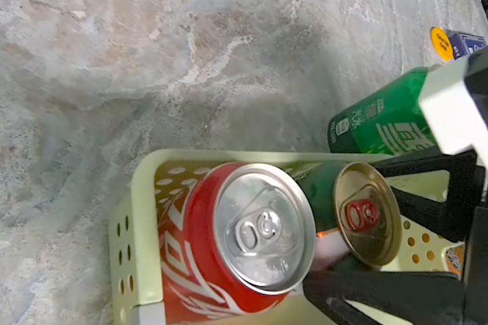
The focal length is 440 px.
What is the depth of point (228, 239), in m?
0.180
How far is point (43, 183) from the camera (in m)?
0.252
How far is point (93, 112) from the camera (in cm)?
28.4
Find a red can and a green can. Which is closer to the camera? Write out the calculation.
Red can: pixel (238, 224), depth ≈ 18.3 cm
Green can: pixel (350, 198), depth ≈ 23.0 cm
Comparison: 18.3 < 23.0
Closer to the camera: red can
